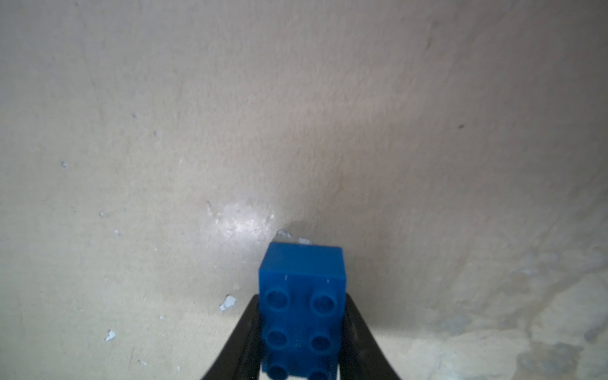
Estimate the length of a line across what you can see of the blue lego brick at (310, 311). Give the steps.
True size ≈ 3.1 cm
Opposite edges: (260, 311), (344, 311)
Size in the image = 344 − 260 = 84 px
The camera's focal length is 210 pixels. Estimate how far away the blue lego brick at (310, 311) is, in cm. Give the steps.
Depth = focal length × true size / size in the image = 210 × 3.1 / 84 = 7.8 cm
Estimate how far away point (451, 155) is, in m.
0.08
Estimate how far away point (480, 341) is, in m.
0.10
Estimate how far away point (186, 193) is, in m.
0.10
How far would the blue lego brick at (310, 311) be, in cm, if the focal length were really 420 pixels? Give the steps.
Depth = focal length × true size / size in the image = 420 × 3.1 / 84 = 15.5 cm
